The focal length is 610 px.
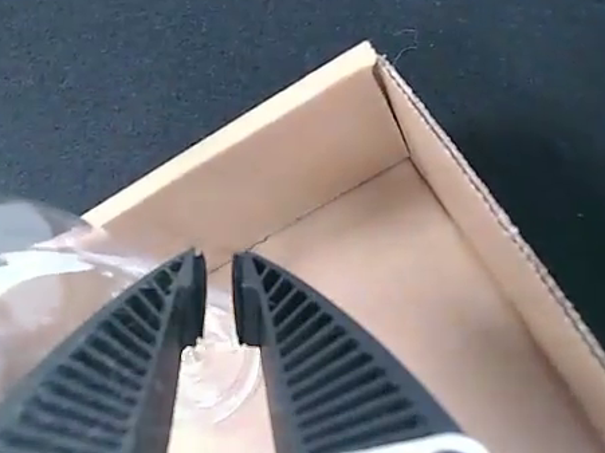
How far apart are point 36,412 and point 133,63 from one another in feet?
0.515

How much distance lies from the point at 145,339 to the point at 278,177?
6.4cm

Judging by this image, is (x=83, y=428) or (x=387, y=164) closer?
(x=83, y=428)

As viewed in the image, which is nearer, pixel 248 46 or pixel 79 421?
pixel 79 421

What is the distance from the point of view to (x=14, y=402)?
8.6 centimetres

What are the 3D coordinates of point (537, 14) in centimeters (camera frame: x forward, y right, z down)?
(16.9, 6.4, -5.8)

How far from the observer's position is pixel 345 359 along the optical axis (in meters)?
0.102

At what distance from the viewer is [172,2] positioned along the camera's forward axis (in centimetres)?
21.6

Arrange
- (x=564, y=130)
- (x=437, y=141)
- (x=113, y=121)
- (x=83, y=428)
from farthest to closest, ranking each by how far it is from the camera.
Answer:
(x=113, y=121), (x=564, y=130), (x=437, y=141), (x=83, y=428)

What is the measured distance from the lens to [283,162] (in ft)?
0.497

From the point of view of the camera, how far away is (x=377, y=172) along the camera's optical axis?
17.3cm

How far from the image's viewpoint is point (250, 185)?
0.509 ft

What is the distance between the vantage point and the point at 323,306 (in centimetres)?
11.3

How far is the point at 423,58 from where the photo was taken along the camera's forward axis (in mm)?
177

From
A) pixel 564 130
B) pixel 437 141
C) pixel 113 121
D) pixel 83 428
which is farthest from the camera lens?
pixel 113 121

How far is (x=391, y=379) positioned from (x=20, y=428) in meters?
0.054

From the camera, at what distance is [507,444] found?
14.7 cm

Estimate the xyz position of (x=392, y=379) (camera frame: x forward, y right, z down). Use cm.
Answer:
(9.8, 1.4, 2.4)

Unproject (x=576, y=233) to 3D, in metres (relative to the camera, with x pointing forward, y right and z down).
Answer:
(0.153, 0.066, 0.002)

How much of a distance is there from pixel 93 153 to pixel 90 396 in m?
0.138

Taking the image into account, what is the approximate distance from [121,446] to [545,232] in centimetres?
11.4

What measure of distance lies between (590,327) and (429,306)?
3.6 cm
